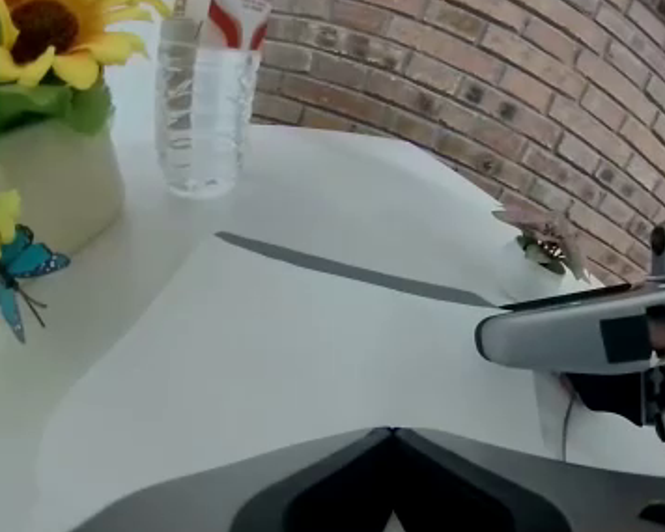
- Can you tell how far the spot at pixel <348, 245> is from the camera? In centimetres, please. A rough figure will do. Answer in a sentence.
- From the viewpoint of this photo, the spot at pixel <348, 245> is 22 cm away.
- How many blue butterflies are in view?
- There is one blue butterfly.
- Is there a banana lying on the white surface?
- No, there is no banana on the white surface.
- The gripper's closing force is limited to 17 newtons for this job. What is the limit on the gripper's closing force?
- The closing force is limited to 17 newtons.
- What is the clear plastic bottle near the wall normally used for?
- It is normally used for holding a drink such as water.
